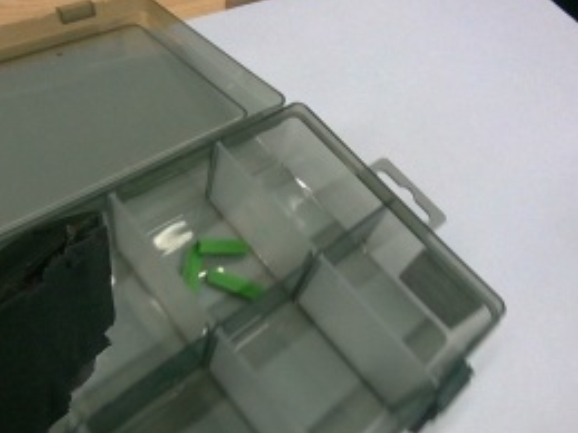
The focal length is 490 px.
The spot at <480, 318> and the spot at <190, 99> differ in depth, and the closer of them is the spot at <480, 318>.
The spot at <130, 313> is at a depth of 19.8 cm.
Looking through the camera, the spot at <242, 246> is about 22.3 cm away.
The z-distance from the camera to the spot at <380, 271> is 23.5 cm.
